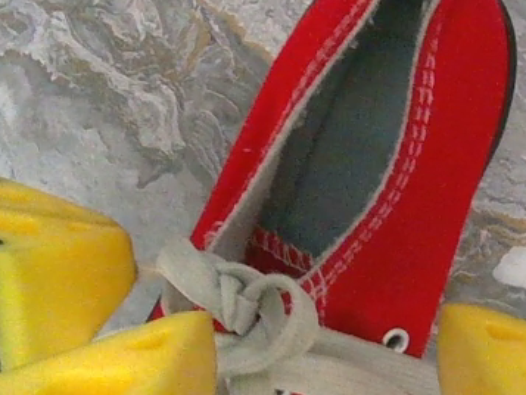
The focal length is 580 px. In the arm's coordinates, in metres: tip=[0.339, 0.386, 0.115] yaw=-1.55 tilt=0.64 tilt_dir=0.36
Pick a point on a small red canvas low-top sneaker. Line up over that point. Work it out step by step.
Small red canvas low-top sneaker: at (320, 251)
Where the gripper would land: (369, 297)
Gap right in the picture ≈ -0.011 m
Gap up in the picture ≈ 0.010 m
Picture right, in the arm's axes = (cos(yaw), sin(yaw)) = (cos(-1.55), sin(-1.55)) = (0.021, -1.000)
Picture up, in the arm's axes = (-sin(yaw), cos(yaw)) = (1.000, 0.021)
Move = gap right * picture right + gap up * picture up = -0.011 * (0.021, -1.000) + 0.010 * (1.000, 0.021) = (0.010, 0.011) m
New position = tip + move = (0.339, 0.386) + (0.010, 0.011) = (0.349, 0.397) m
Length of the move = sqrt(0.010^2 + 0.011^2) = 0.015 m
Lined up before the move (within 0.02 m)? 0.015 < 0.02, so yes
